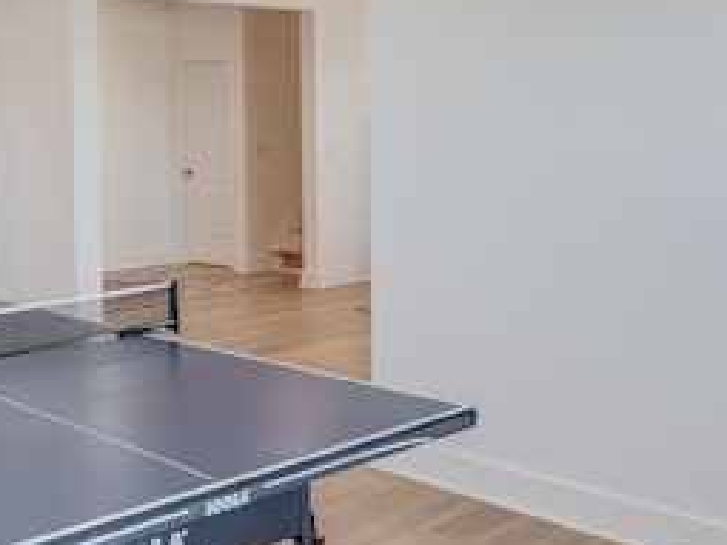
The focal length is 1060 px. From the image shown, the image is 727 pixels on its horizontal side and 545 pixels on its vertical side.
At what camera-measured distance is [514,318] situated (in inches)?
154

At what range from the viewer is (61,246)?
19.2 feet

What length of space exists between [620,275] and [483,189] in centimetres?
58

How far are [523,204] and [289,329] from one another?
3291 millimetres

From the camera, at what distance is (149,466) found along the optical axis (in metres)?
1.90

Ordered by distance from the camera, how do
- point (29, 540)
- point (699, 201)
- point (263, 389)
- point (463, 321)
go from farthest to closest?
point (463, 321)
point (699, 201)
point (263, 389)
point (29, 540)

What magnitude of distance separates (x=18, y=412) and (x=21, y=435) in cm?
18

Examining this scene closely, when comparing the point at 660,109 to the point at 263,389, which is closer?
the point at 263,389

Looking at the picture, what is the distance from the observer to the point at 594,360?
12.2 feet

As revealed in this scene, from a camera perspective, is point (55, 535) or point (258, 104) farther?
point (258, 104)

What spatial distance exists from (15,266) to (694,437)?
13.6 ft

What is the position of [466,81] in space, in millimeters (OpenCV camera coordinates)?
(367, -701, 3916)

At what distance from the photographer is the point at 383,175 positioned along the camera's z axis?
422 centimetres

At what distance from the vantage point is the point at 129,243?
31.8 ft

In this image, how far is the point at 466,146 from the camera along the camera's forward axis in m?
3.95

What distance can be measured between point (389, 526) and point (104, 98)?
6557 millimetres

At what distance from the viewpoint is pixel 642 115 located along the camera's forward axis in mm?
3506

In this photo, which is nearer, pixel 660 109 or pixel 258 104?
pixel 660 109

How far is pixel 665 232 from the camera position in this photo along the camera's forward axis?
351 centimetres

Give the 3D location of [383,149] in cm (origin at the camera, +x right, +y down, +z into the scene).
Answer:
(7, -49, 419)

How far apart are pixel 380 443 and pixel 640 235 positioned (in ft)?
5.75

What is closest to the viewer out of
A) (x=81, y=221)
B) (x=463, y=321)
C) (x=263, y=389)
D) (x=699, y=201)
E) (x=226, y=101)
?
(x=263, y=389)

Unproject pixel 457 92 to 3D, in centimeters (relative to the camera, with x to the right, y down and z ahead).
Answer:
(34, -67, 395)
